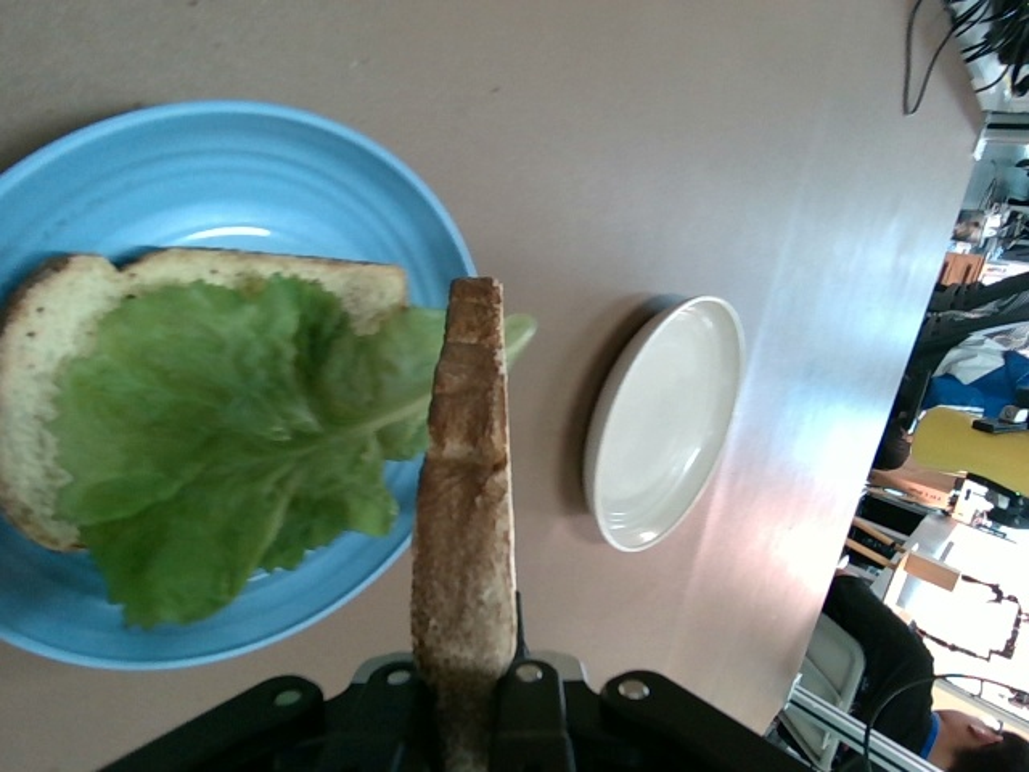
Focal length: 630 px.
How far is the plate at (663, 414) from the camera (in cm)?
45.6
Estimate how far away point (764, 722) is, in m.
1.26
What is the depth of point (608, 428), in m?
0.40
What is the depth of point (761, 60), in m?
0.45
